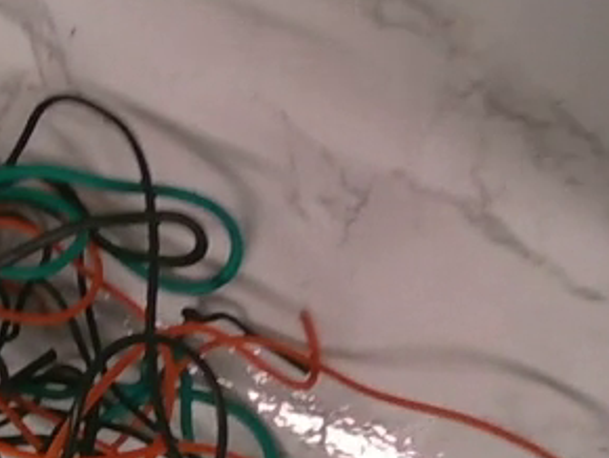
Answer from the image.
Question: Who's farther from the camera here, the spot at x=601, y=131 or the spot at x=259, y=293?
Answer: The spot at x=259, y=293

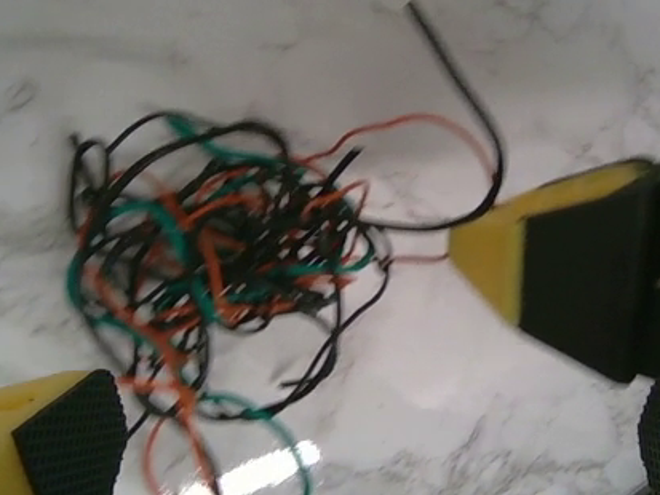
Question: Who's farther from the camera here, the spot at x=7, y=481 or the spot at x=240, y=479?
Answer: The spot at x=240, y=479

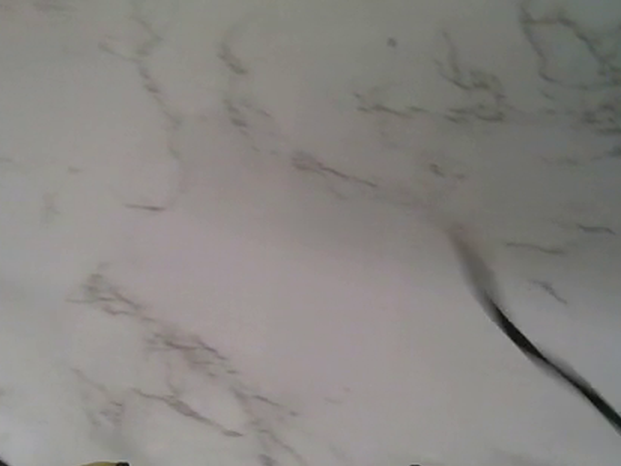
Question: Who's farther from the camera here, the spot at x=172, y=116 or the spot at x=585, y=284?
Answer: The spot at x=172, y=116

